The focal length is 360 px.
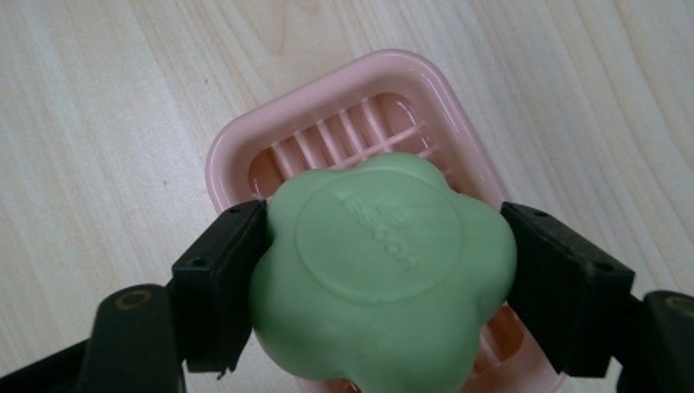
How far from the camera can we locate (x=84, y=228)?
0.482 feet

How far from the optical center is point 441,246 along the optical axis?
0.237 feet

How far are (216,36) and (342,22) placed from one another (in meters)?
0.053

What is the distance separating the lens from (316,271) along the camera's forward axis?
7.1 cm

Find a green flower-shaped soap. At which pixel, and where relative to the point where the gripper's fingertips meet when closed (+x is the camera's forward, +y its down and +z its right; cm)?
(385, 274), offset (-4.3, 0.9, -0.1)

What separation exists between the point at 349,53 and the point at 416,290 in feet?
0.361

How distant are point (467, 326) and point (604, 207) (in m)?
0.112

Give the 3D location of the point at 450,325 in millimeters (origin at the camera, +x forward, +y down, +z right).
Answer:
(66, 24, 19)

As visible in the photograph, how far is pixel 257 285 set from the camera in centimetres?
7.6

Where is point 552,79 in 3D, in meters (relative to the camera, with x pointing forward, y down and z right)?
(0.143, -0.047, 0.084)

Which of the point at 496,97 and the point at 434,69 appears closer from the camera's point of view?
the point at 434,69

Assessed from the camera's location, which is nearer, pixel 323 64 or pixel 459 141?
pixel 459 141

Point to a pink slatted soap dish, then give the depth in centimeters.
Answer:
(344, 130), 13.3 centimeters

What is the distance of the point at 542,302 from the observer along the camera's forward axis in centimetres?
7.5

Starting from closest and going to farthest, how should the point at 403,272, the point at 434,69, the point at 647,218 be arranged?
the point at 403,272
the point at 434,69
the point at 647,218

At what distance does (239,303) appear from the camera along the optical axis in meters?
0.074

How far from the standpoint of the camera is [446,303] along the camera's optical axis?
0.068 metres

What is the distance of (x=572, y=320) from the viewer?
0.067 meters

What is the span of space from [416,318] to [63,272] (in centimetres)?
15.4
